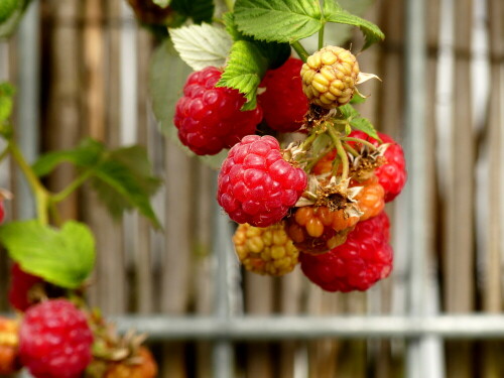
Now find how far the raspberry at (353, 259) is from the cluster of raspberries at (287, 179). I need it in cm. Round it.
3cm
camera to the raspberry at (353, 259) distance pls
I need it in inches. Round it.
10in
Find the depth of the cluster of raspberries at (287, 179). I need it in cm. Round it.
23cm
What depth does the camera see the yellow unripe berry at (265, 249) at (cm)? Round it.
26cm
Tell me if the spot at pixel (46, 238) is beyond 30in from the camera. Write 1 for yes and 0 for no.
0
